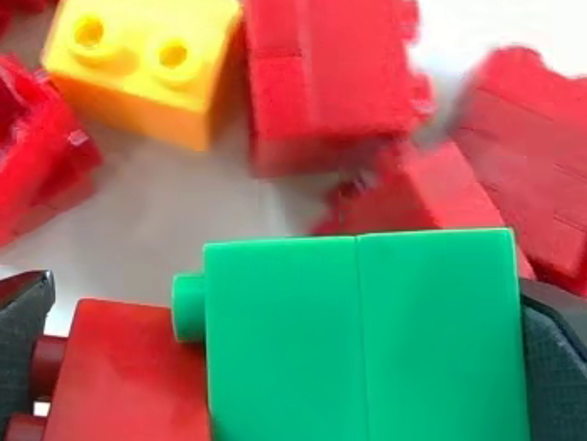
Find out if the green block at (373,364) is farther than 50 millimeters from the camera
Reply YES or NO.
YES

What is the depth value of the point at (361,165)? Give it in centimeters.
13.7 centimeters

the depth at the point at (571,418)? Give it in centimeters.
7.5 centimeters

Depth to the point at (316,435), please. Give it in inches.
3.3 inches

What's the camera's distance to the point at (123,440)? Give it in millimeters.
75 millimeters

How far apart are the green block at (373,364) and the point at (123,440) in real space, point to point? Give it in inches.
1.3 inches

